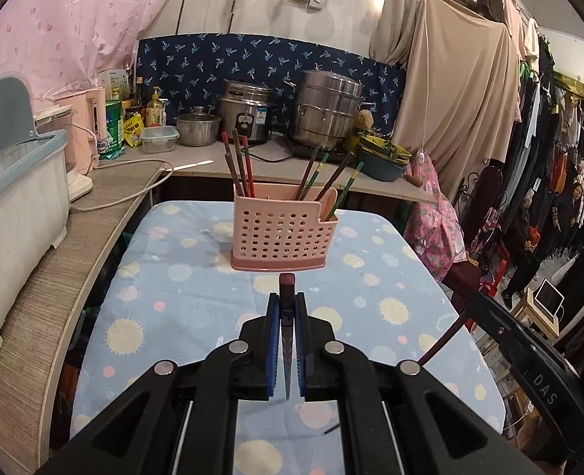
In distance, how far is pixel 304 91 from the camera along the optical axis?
0.838 metres

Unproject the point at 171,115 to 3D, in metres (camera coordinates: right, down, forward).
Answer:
(-0.647, -0.656, 1.076)

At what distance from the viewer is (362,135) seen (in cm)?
93.7

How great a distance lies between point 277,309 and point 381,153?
91.0 centimetres

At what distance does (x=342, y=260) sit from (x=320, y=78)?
705mm

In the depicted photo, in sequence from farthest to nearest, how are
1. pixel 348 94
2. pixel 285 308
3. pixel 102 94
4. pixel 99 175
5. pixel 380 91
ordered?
pixel 380 91, pixel 348 94, pixel 99 175, pixel 102 94, pixel 285 308

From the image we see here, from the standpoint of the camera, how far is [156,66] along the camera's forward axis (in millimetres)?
871

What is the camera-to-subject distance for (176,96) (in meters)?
1.017

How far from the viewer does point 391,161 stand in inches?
34.21

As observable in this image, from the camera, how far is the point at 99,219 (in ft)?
1.211

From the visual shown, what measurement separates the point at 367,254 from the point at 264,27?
1251 millimetres

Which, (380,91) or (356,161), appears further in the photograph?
(380,91)

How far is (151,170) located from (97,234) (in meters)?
0.302

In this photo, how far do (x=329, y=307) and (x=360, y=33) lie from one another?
1483mm

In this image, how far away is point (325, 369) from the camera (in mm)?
73

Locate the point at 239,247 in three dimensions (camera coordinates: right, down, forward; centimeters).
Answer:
(-9.2, 1.8, 41.6)

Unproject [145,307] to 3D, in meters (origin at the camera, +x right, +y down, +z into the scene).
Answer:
(-0.230, 0.112, 0.323)

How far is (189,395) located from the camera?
0.064 metres

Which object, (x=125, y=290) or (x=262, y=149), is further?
(x=262, y=149)

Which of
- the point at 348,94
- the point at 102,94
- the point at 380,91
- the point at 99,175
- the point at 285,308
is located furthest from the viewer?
the point at 380,91

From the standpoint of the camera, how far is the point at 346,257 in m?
0.525

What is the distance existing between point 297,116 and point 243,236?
2.340 ft
